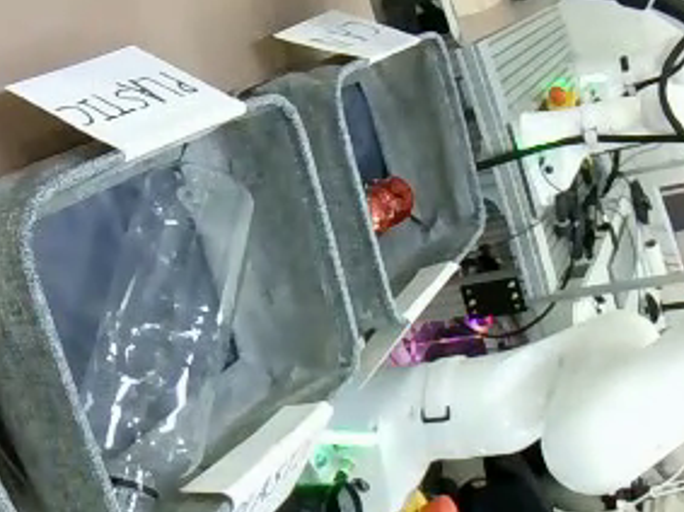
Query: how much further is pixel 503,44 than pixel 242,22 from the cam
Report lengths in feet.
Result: 4.3
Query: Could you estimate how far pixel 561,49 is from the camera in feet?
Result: 8.8
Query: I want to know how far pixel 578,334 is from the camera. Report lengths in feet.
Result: 3.0
